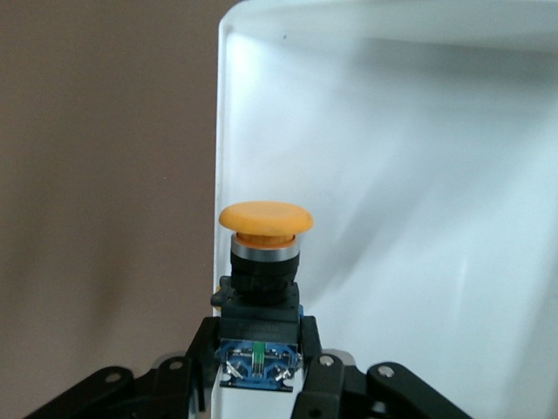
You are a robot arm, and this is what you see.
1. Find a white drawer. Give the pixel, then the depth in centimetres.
418,175, 26.4 cm
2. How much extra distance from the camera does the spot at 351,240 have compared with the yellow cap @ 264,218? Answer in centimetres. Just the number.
12.4
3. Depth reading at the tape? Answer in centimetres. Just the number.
Not in the image
